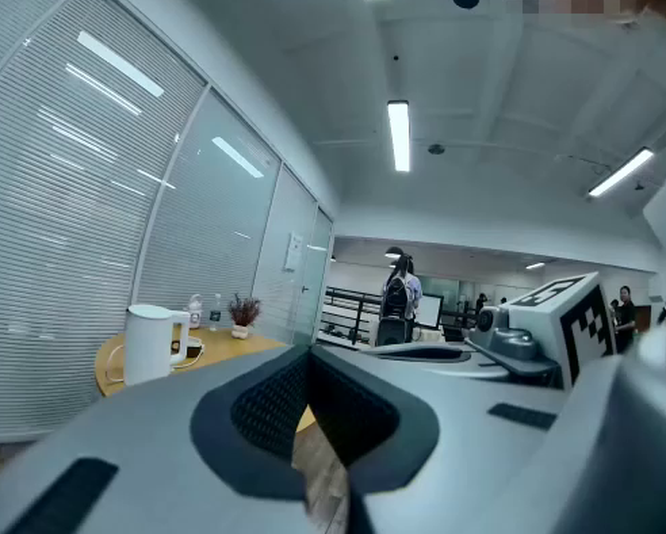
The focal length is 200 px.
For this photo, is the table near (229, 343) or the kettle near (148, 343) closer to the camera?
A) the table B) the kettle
B
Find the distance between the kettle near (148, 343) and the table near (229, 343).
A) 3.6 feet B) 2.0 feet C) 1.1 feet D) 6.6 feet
B
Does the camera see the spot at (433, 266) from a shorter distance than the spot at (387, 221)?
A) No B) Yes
A
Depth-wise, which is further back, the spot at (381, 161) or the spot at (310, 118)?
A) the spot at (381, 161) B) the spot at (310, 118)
A
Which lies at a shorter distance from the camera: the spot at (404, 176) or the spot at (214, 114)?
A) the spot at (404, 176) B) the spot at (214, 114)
B
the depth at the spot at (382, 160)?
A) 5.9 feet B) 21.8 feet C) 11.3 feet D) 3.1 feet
C
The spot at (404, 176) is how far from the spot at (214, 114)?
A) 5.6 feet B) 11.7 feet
B
